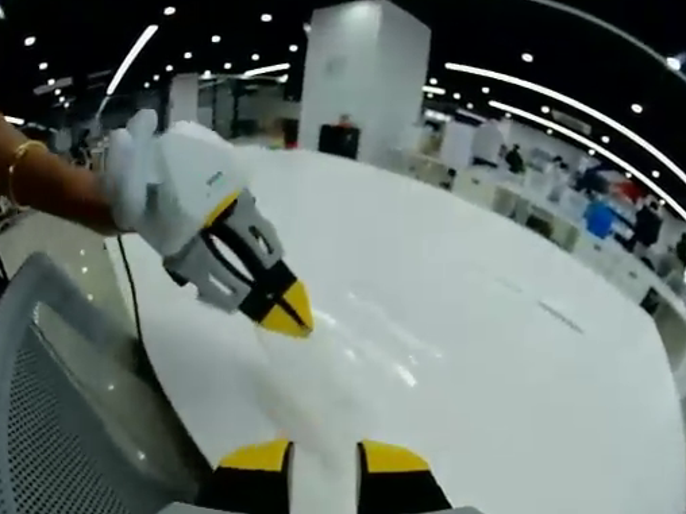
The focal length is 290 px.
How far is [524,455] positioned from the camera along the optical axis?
0.655 feet

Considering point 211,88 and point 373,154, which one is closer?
point 373,154

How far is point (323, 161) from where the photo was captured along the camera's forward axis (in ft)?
4.376

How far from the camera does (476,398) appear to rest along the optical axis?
265 millimetres

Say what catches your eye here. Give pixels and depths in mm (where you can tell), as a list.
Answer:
- tabletop (524, 363): 323 mm
- mesh chair (38, 432)

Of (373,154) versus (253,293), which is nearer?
(253,293)

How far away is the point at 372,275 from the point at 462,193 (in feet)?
6.544

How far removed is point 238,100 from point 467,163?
3665mm

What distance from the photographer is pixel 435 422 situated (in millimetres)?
235

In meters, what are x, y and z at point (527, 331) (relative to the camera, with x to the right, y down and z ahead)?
(0.308, 0.109, 0.391)

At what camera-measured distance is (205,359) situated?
259 millimetres

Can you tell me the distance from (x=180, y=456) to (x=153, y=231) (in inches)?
7.25

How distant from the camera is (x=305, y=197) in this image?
772 millimetres

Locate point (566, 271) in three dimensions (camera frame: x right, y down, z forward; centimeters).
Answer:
(69.8, 1.3, 69.3)

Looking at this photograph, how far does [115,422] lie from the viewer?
16.4 centimetres

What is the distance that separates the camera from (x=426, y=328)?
361 mm

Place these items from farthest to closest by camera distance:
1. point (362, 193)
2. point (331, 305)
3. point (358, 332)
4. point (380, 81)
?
point (380, 81) → point (362, 193) → point (331, 305) → point (358, 332)

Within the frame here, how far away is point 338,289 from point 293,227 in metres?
0.224
